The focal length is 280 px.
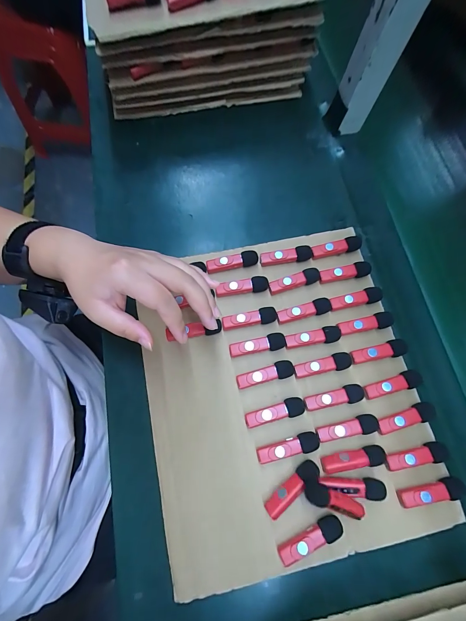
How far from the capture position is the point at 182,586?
263 mm

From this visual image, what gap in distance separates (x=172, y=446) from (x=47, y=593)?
0.25 m

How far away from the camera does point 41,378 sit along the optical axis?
284 mm

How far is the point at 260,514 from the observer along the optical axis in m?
0.28

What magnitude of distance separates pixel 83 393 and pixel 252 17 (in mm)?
498

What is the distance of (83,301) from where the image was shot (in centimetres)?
24.5

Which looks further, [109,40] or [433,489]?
[109,40]

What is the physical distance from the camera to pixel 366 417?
304 mm

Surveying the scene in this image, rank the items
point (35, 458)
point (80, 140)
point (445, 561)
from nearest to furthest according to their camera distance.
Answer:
point (35, 458), point (445, 561), point (80, 140)

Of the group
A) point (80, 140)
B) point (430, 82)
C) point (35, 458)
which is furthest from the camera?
point (80, 140)

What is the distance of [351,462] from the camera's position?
287mm

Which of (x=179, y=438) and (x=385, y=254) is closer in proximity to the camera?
(x=179, y=438)

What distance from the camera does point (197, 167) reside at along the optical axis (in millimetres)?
422

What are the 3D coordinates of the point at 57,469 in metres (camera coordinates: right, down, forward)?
(-0.172, 0.156, 0.276)

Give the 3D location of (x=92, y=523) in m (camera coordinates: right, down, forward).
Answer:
(-0.173, 0.262, 0.346)

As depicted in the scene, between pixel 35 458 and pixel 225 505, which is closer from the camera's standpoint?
pixel 35 458

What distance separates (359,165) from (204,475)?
0.45 m

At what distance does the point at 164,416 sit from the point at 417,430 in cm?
27.5

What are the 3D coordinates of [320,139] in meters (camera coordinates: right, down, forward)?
(0.132, -0.259, 0.425)

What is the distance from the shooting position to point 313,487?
0.893ft

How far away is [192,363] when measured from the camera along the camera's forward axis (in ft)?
1.09

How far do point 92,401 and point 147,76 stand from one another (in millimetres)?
441

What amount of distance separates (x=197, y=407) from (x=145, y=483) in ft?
0.30
